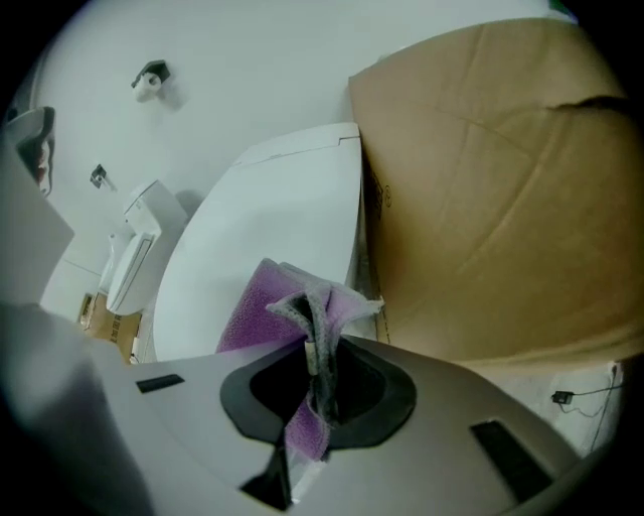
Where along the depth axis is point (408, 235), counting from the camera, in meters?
I'd say 0.160 meters.
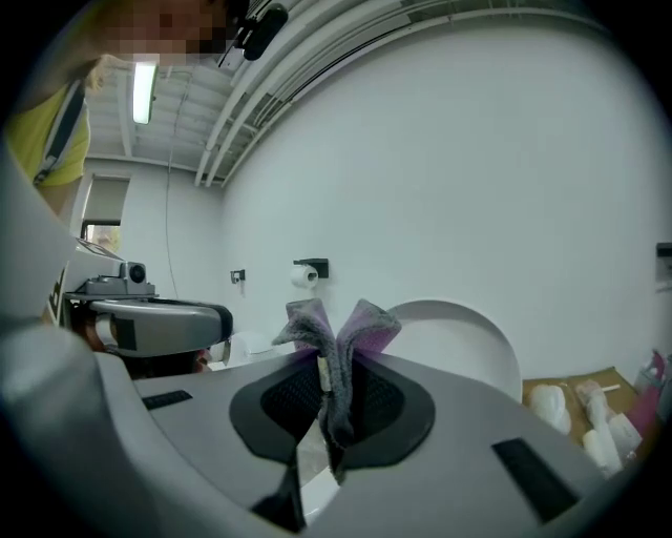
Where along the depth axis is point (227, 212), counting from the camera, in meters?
I'd say 1.904 meters.
